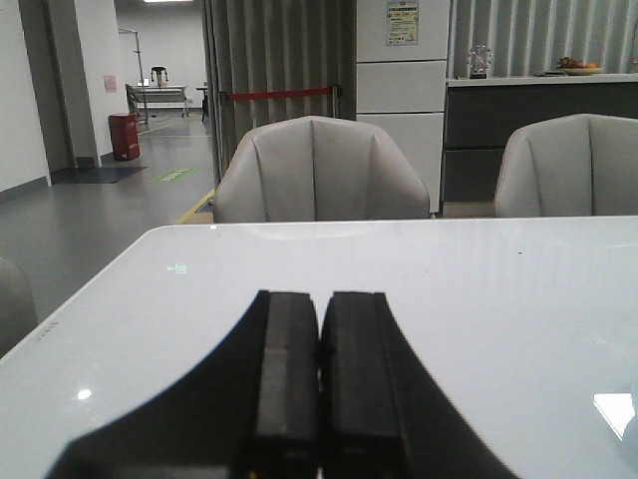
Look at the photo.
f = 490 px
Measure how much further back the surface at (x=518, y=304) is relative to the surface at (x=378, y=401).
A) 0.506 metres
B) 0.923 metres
A)
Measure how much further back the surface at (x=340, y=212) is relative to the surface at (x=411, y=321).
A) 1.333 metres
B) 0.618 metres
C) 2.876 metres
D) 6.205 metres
B)
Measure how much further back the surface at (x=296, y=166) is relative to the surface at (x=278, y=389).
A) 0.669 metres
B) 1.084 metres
B)
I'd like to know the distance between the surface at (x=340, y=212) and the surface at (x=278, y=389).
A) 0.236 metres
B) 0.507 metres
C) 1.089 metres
C)
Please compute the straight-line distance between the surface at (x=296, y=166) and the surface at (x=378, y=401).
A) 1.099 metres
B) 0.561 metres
A)
